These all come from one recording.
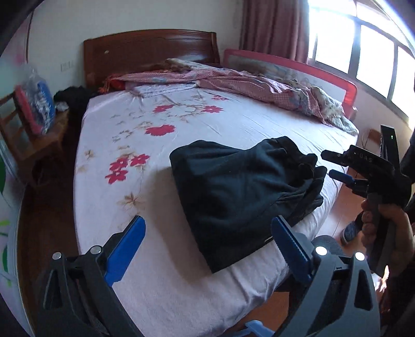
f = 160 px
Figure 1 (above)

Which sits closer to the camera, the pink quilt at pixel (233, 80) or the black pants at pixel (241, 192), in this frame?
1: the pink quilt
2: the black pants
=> 2
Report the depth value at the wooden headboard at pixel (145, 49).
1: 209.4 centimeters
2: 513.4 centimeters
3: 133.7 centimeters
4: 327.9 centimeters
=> 3
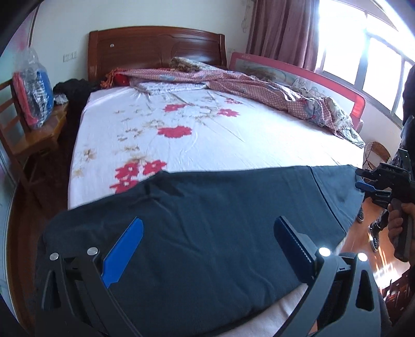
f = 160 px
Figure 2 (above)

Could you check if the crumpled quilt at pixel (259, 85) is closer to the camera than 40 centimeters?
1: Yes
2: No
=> 2
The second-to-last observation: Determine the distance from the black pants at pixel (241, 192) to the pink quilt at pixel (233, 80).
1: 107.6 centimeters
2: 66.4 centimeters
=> 1
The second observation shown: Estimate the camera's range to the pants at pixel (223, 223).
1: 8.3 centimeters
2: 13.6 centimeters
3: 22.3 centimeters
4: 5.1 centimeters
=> 3
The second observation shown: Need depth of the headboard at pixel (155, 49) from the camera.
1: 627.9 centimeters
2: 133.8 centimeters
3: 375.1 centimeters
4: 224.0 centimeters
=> 2
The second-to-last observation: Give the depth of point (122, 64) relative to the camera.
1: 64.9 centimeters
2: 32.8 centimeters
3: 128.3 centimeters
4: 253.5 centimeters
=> 3
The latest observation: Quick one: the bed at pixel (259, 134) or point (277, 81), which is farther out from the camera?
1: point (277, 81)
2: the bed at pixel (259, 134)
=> 1
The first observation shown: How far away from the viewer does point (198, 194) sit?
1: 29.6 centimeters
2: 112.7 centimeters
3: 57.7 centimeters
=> 1
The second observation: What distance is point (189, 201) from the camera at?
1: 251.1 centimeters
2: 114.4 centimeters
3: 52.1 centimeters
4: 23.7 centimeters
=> 4
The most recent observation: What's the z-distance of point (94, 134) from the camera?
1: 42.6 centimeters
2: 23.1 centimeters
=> 1
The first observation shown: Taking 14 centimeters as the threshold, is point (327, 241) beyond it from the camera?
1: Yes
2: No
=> 1
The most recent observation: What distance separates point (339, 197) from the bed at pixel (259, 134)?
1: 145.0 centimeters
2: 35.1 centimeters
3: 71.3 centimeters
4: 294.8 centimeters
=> 2
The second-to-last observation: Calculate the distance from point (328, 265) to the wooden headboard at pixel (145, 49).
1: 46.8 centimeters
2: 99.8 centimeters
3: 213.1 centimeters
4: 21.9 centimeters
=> 3
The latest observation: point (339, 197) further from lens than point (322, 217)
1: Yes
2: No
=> 1
